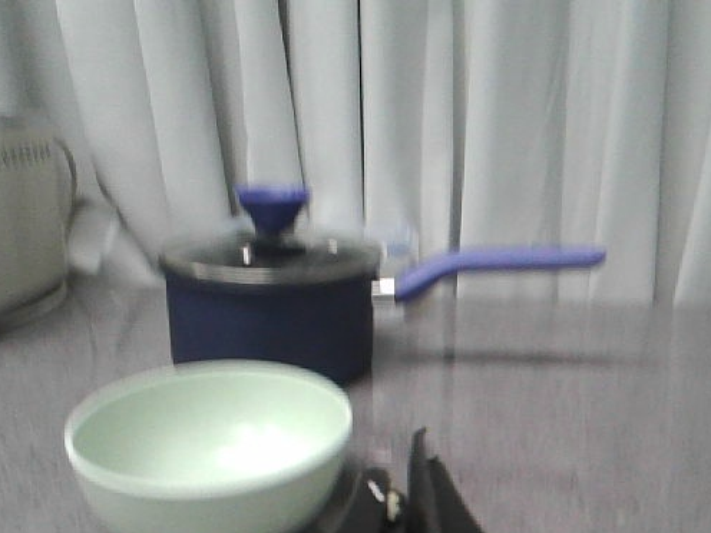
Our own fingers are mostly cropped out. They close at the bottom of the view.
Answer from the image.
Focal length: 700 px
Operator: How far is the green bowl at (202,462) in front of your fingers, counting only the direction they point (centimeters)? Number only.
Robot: 24.9
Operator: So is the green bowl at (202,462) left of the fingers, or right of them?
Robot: left
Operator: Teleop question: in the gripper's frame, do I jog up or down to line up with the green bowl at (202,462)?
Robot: down
